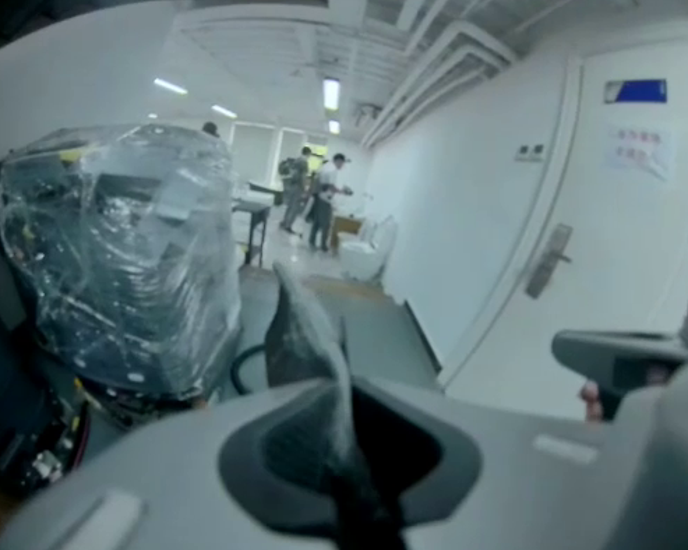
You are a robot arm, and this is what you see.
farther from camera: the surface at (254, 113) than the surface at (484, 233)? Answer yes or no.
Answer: Yes.
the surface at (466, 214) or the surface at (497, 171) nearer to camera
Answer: The surface at (497, 171).
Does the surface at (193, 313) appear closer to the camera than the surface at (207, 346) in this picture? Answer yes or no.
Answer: Yes.
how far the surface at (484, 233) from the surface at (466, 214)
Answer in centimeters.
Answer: Roughly 27.9 centimeters.
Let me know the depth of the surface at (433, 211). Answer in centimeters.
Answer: Roughly 186.1 centimeters.
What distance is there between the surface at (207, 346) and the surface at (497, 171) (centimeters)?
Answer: Roughly 175.6 centimeters.
